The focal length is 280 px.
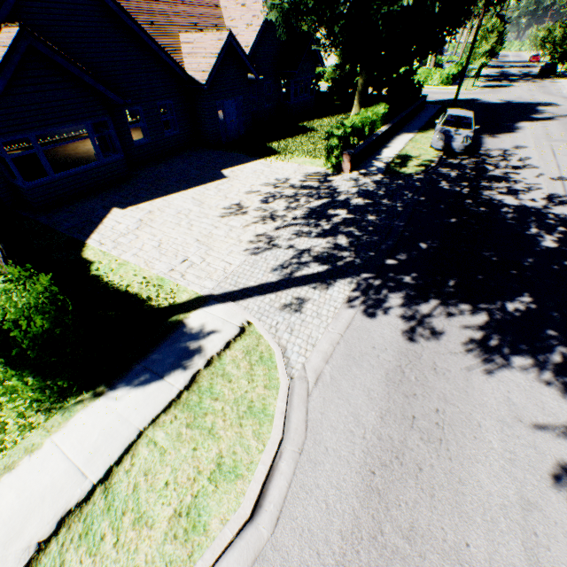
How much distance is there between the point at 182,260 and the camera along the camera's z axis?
8.34m

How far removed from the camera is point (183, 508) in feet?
12.5

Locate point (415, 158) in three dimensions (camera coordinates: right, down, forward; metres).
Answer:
(6.93, -6.56, 14.83)

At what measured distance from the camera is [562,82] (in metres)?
37.9

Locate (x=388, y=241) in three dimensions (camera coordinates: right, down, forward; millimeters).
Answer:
(3287, -1317, 8875)

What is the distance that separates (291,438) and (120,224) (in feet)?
30.6

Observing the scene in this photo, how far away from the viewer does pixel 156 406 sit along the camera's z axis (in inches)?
193

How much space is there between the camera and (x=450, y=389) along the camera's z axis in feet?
16.8

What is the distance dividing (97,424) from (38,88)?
460 inches

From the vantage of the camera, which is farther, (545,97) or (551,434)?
(545,97)

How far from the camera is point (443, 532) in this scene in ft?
12.0

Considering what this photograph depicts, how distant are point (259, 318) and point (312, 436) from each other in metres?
2.73

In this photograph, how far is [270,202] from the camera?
11273mm

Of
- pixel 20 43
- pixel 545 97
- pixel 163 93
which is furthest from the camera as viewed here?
pixel 545 97

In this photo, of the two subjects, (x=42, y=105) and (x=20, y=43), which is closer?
(x=20, y=43)

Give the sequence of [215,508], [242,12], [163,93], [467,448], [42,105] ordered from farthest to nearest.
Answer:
[242,12]
[163,93]
[42,105]
[467,448]
[215,508]

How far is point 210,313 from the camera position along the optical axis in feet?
21.6

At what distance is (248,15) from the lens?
19.2 metres

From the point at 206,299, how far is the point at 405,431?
4921 mm

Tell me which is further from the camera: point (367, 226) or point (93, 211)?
point (93, 211)

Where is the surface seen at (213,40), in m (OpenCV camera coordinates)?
(-3.81, -13.16, 15.34)

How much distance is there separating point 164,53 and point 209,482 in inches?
698

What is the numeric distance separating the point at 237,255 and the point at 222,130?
53.1 feet
